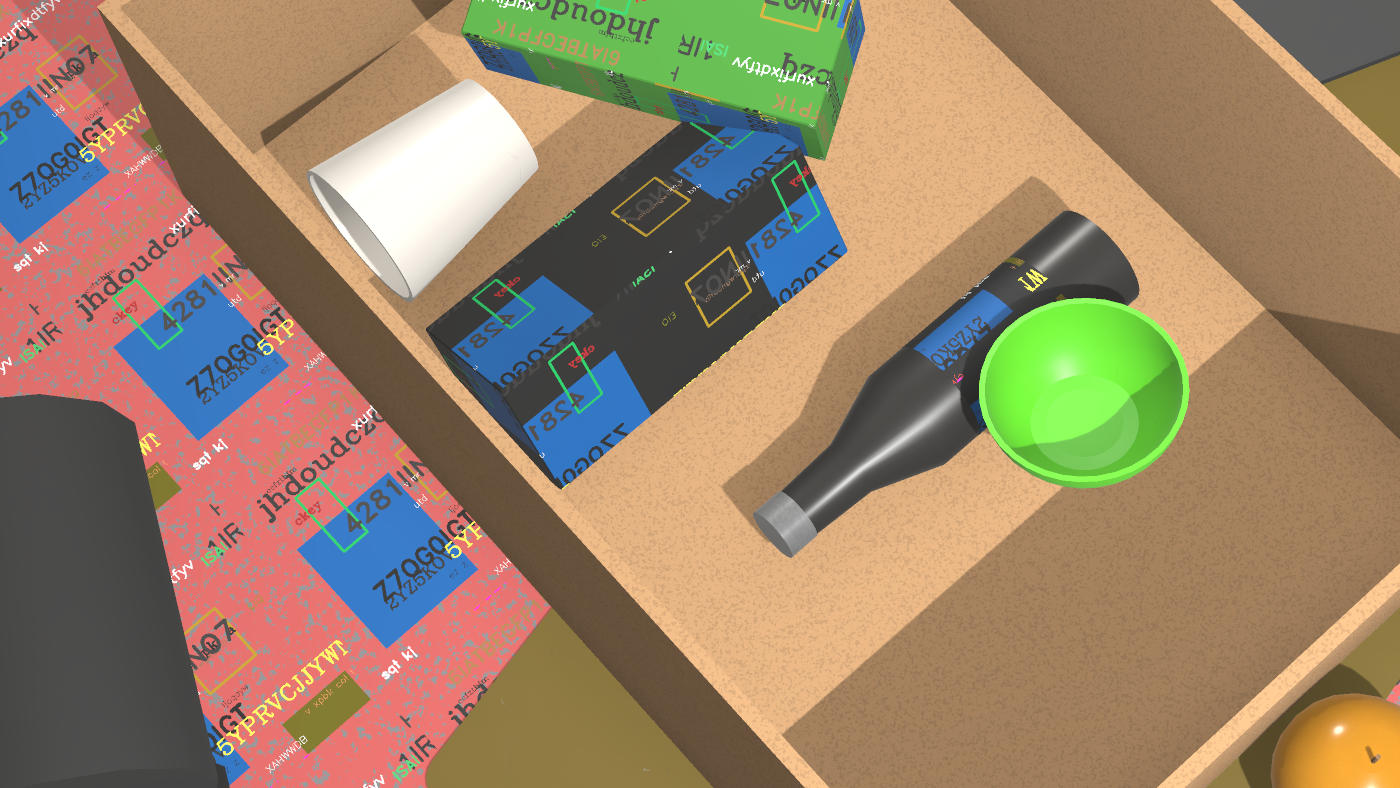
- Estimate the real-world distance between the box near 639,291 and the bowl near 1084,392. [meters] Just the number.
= 0.2
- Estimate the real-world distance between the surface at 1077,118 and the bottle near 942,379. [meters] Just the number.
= 0.2
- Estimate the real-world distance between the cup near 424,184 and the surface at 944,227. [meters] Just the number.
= 0.3
